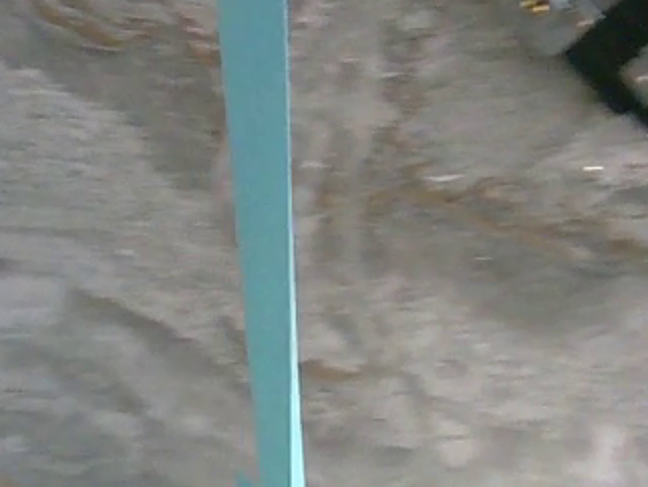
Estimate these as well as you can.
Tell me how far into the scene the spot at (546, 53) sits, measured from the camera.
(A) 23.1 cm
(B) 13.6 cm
(A)

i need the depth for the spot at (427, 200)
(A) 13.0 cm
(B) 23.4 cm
(B)

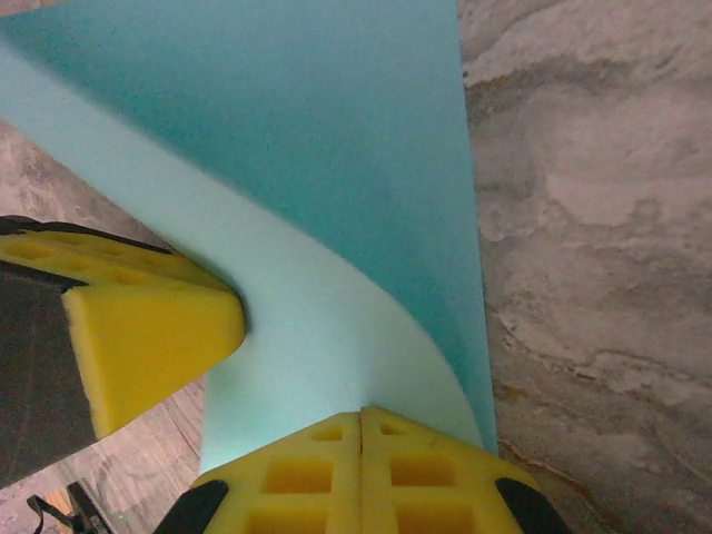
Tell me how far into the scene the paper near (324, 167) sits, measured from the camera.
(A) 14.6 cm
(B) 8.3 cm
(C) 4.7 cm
(B)

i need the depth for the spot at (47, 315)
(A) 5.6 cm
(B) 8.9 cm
(B)

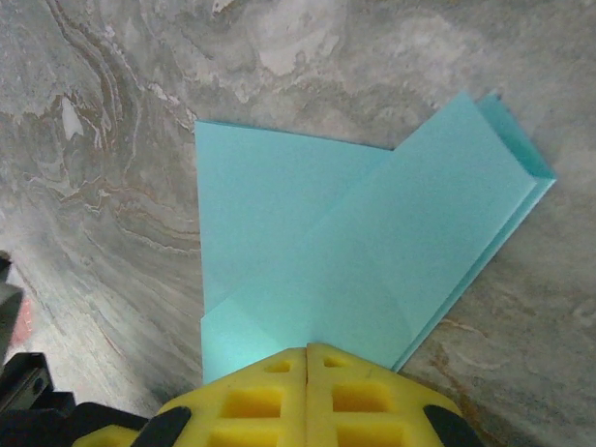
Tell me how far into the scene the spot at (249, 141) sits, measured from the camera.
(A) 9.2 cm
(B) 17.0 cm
(A)

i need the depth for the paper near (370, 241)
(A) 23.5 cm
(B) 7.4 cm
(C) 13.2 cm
(B)

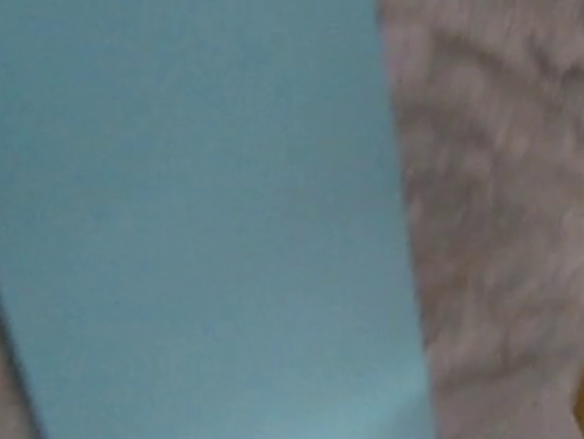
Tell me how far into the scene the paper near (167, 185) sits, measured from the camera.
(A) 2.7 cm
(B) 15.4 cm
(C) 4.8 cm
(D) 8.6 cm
(B)

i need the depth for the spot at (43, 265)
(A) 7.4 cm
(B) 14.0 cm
(B)

